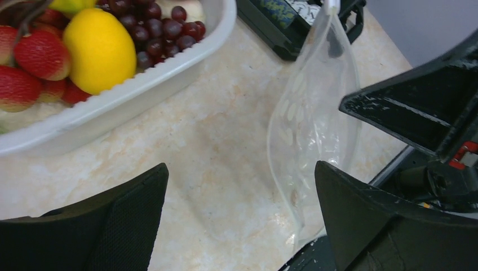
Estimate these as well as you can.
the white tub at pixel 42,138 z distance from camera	200 mm
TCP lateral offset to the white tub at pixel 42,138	Left: 167 mm
